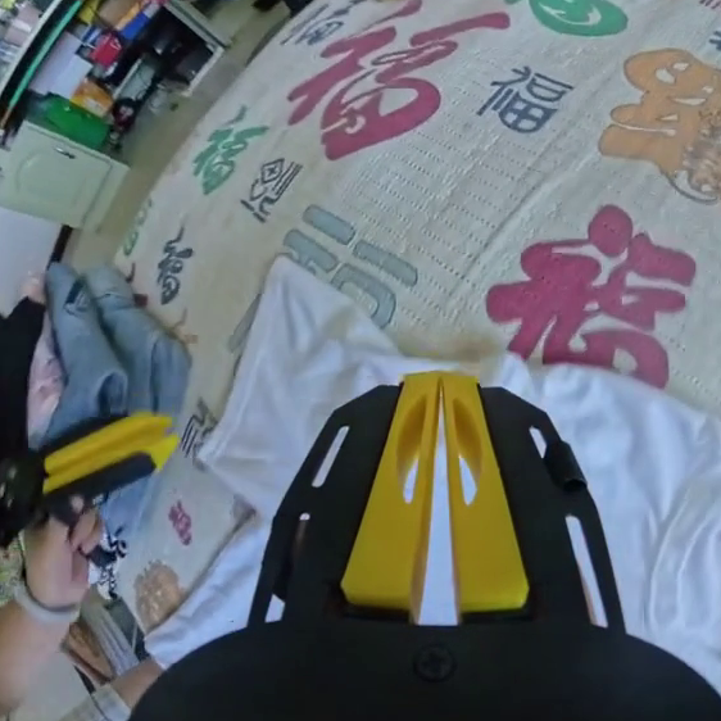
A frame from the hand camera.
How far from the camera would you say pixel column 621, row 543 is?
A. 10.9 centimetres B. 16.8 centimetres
B.
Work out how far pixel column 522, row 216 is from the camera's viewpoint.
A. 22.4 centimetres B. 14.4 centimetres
A.
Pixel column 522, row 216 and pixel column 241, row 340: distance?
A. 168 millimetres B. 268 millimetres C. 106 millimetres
B.
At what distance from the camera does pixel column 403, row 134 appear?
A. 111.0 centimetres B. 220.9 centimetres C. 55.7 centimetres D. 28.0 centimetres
D.
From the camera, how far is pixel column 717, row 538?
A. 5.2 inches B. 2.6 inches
A.
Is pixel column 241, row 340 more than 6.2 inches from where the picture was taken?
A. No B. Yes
B.
